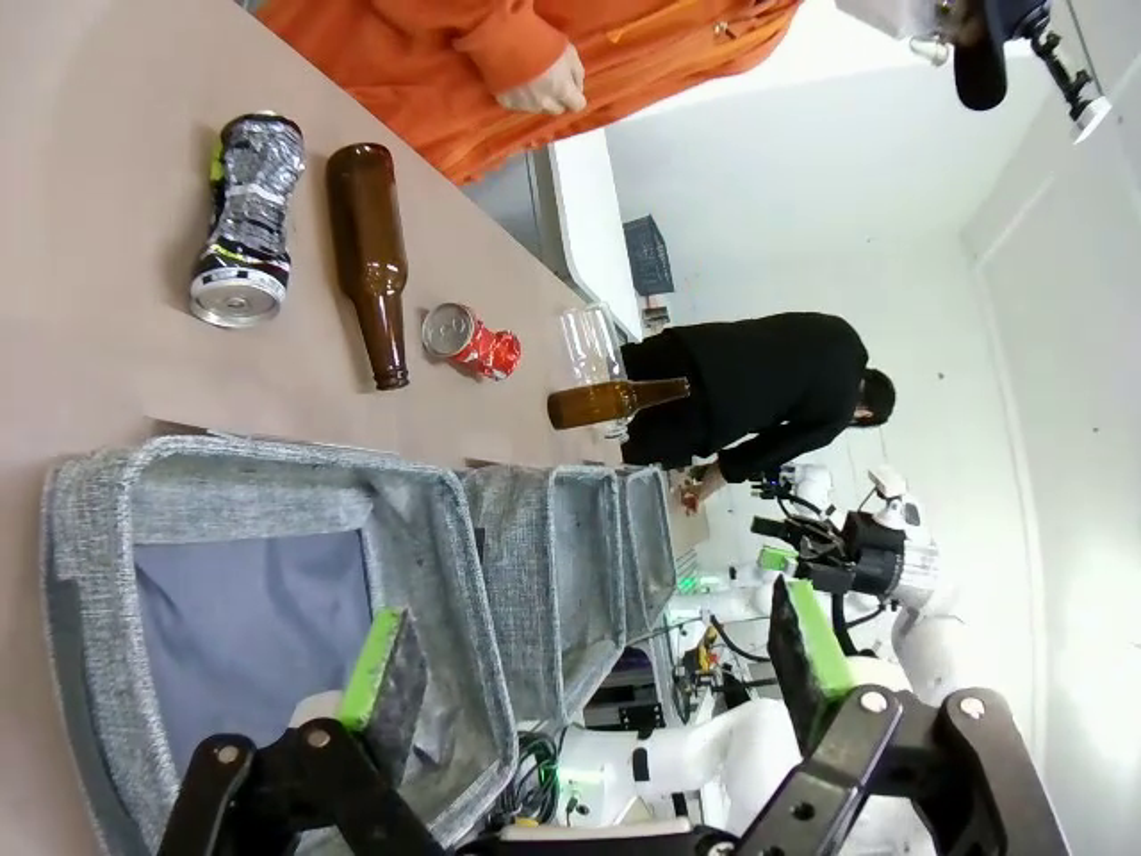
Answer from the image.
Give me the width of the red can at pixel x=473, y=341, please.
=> 55 mm or so.
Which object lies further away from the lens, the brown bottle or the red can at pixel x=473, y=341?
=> Farther: the red can
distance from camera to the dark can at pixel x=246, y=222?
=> It's roughly 316 mm from the lens.
